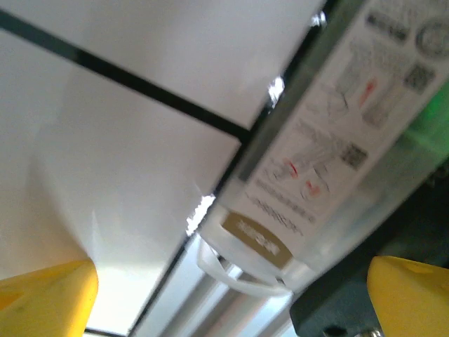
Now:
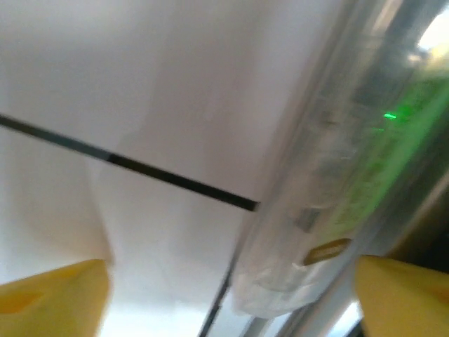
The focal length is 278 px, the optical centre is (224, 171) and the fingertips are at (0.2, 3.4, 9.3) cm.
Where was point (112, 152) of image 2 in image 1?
[79, 46]
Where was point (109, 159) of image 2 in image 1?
[76, 58]
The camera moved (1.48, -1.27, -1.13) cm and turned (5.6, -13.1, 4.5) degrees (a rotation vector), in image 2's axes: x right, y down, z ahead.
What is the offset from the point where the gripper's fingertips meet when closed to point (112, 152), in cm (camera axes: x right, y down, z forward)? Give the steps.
Same point in image 1: (79, 46)
Lens distortion: small
With the camera's turn undone = (79, 46) rotated by (-5.6, 13.1, -4.5) degrees = (149, 94)
Shift in y = 94 − 152 = -58 px
Pixels from centre = 94 − 171 = -77 px
Depth = (focal length × move down − pixels from centre × move ahead) ÷ shift = (278 × (-1.27) − (-77) × (-1.13)) ÷ (-58) = (-353.06 − 87.01) ÷ (-58) = -440.07 ÷ (-58) = 7.6 cm
Right of the camera = (x − centre x) × depth ÷ focal length = (112 − 224) × 7.6 ÷ 278 = -3.1 cm
Down from the camera = (y − centre y) × depth ÷ focal length = (152 − 171) × 7.6 ÷ 278 = -0.5 cm
From the fingertips = (right, down, depth) − fingertips = (-3.1, -0.5, 7.6) − (0.2, 3.4, 9.3) = (-3.3, -3.9, -1.7) cm
Between the fingers? no
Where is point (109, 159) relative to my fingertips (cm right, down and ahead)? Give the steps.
Same point in image 1: (76, 58)
Lens distortion: small
With the camera's turn undone = (76, 58) rotated by (-5.6, 13.1, -4.5) degrees = (147, 105)
Shift in y = 105 − 159 = -54 px
Pixels from centre = 105 − 171 = -66 px
Depth = (focal length × move down − pixels from centre × move ahead) ÷ shift = (278 × (-1.27) − (-66) × (-1.13)) ÷ (-54) = (-353.06 − 74.58) ÷ (-54) = -427.64 ÷ (-54) = 7.9 cm
Right of the camera = (x − centre x) × depth ÷ focal length = (109 − 224) × 7.9 ÷ 278 = -3.3 cm
Down from the camera = (y − centre y) × depth ÷ focal length = (159 − 171) × 7.9 ÷ 278 = -0.3 cm
From the fingertips = (right, down, depth) − fingertips = (-3.3, -0.3, 7.9) − (0.2, 3.4, 9.3) = (-3.5, -3.7, -1.4) cm
Between the fingers? no
